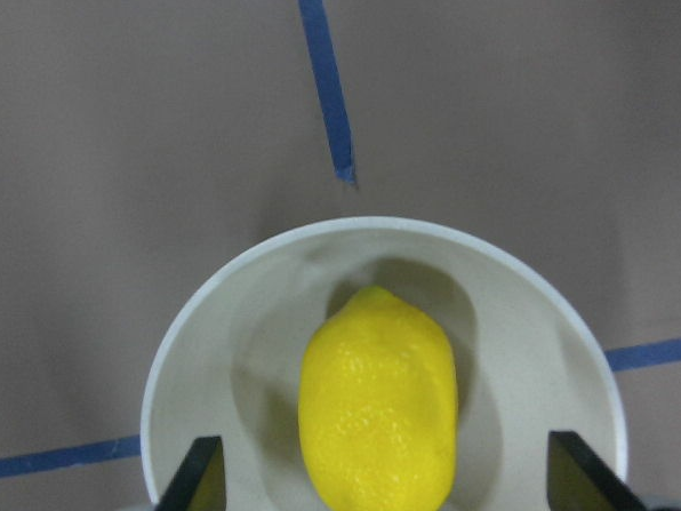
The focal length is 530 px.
The estimated depth of point (595,494) from the camera is 11.6 cm.
The distance between the lens and point (327,481) is 18.4 cm.
In camera coordinates, point (294,23) has a depth of 21.3 cm.
From the viewpoint of this photo, point (63,501) is 26.2 cm away.
As the crow flies, point (470,53) to point (327,481) is 17.0 cm.
Point (296,479) lies at roughly 22.8 cm from the camera.
The real-world distance between point (595,494) and point (63,501) is approximately 25.2 cm.
